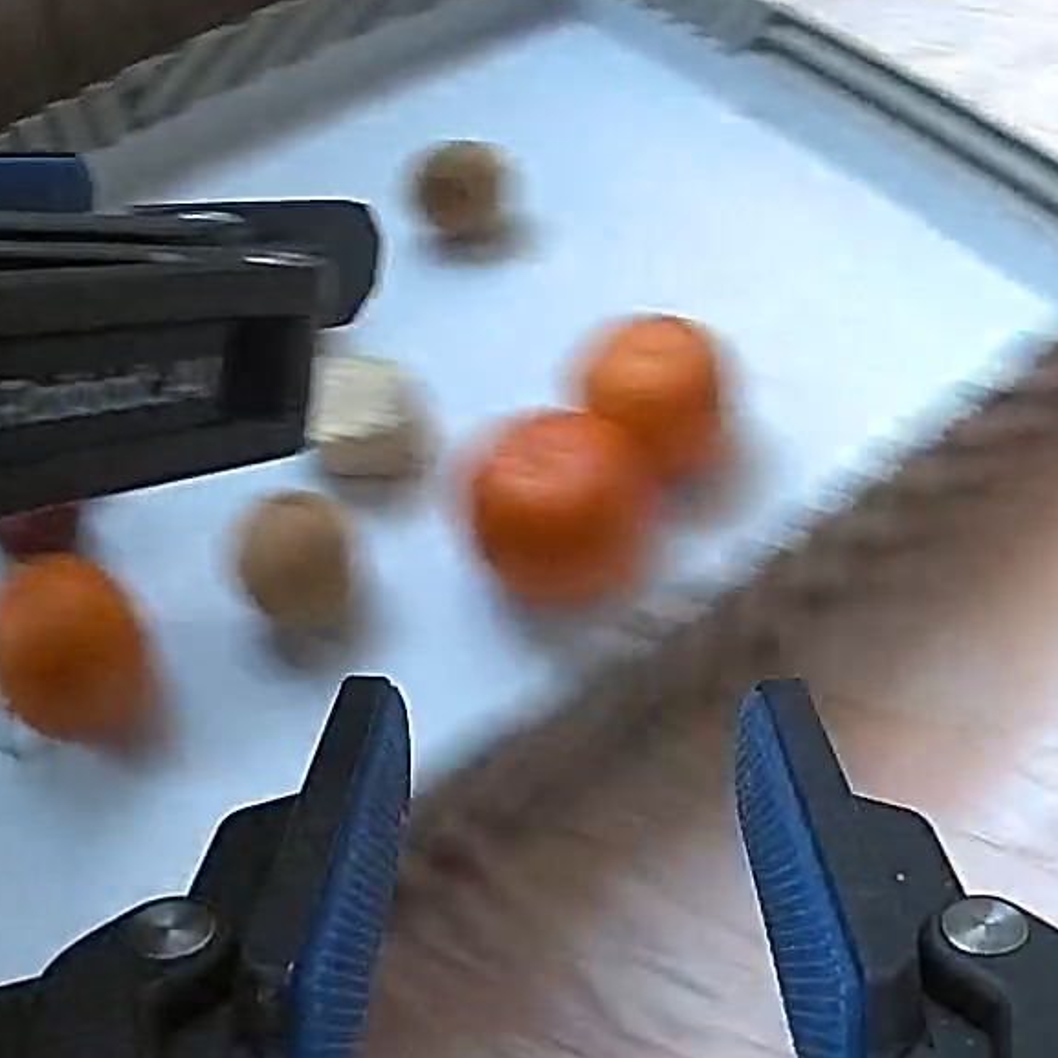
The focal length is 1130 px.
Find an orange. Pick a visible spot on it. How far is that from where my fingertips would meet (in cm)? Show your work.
Where the fingertips would meet: pixel (561, 738), depth ≈ 12.9 cm
Orange: pixel (560, 495), depth ≈ 18.2 cm
Forward = object depth - fingertip depth = 18.2 - 12.9 = 5.3 cm
Right of the fingertips ≈ 0.0 cm
Down from the fingertips ≈ -2.5 cm
Straight-line distance = sqrt(forward^2 + right^2 + down^2) = sqrt(5.3^2 + 0.0^2 + (-2.5)^2) = 5.9 cm
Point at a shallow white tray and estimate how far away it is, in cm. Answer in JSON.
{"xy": [875, 279], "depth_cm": 25.1}
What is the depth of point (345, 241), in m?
0.16
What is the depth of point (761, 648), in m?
0.18
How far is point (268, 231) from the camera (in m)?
0.14
